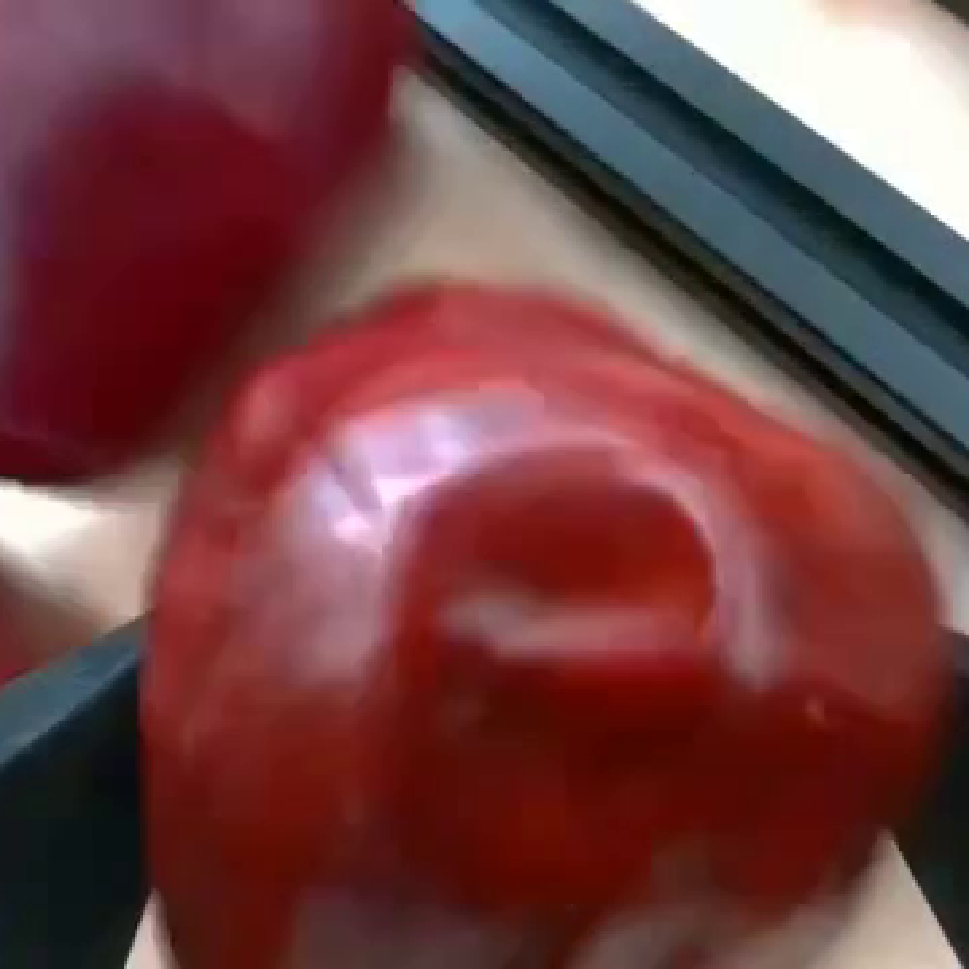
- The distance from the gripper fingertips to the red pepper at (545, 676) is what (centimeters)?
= 4.8
